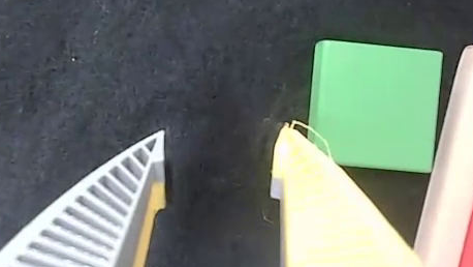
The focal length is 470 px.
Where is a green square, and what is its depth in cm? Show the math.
Position in the image: (378, 104)
Endpoints: (311, 100), (437, 112)
Apparent size = sqrt((437 - 311)**2 + (112 - 100)**2) = 127 px
True size ~ 3.5 cm
Depth = focal length * true size / apparent size = 470 * 3.5 / 127 = 13.0 cm
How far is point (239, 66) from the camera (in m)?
0.138
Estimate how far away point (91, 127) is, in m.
0.137
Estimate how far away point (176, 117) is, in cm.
13.8
